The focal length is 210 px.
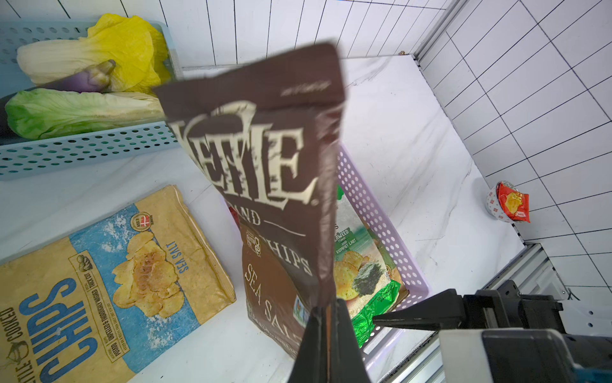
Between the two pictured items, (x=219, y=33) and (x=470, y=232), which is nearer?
(x=219, y=33)

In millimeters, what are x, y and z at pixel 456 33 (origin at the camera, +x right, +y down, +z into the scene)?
(434, -463, 668)

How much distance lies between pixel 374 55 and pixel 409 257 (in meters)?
0.61

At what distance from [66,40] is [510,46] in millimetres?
941

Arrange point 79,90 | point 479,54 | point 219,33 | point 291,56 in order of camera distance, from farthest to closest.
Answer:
point 479,54, point 219,33, point 79,90, point 291,56

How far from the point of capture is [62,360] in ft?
0.88

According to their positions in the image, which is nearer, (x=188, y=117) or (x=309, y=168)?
(x=309, y=168)

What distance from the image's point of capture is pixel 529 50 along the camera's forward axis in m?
0.54

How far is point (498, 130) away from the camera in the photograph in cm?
63.9

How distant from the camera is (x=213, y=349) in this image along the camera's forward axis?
1.087ft

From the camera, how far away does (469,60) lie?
25.89 inches

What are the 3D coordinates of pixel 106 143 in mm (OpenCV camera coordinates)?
(-328, -72, 334)

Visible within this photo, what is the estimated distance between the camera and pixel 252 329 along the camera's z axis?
35.6cm

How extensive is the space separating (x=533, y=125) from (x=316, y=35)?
2.033ft

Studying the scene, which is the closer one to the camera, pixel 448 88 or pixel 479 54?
pixel 479 54

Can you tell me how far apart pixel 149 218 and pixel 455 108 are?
0.88 m

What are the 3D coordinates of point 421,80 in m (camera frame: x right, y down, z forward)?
(0.360, -0.361, 0.737)

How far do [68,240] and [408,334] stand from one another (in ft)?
1.97

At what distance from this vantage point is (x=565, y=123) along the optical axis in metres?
0.52

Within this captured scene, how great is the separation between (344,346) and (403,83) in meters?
0.78

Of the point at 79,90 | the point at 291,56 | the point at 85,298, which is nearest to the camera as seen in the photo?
the point at 291,56

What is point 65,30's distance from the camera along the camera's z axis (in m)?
0.34

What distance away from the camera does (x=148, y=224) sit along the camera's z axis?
342 mm
